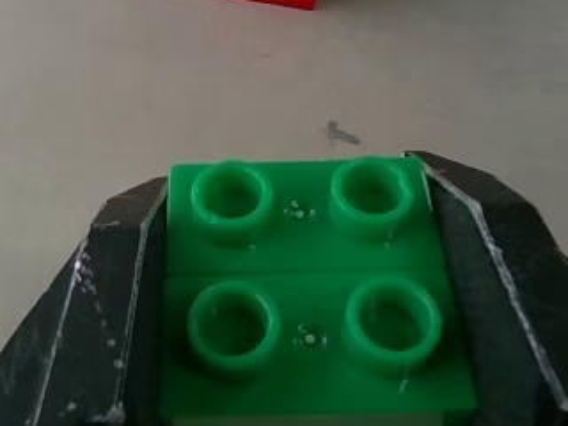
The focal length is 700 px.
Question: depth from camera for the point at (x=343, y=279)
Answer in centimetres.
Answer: 8.1

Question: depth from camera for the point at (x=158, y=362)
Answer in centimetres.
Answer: 7.3

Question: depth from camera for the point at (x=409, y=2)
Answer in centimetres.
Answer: 17.9

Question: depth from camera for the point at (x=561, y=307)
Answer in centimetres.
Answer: 6.7

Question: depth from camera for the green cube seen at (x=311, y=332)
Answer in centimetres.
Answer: 7.8

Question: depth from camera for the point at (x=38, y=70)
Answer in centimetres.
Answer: 14.9

